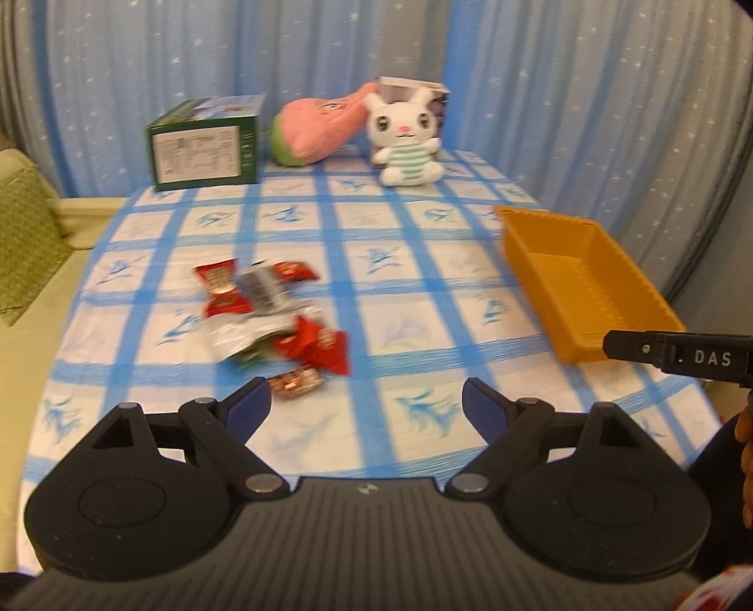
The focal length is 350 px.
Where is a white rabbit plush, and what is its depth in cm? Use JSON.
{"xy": [404, 128], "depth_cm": 56.6}
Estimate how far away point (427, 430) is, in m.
0.285
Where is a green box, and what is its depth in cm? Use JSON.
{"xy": [205, 143], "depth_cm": 51.8}
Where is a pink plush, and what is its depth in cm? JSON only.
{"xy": [309, 128], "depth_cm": 59.7}
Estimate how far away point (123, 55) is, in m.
0.669
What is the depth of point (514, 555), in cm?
4.0
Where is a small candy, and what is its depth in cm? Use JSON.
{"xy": [288, 270], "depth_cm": 39.8}
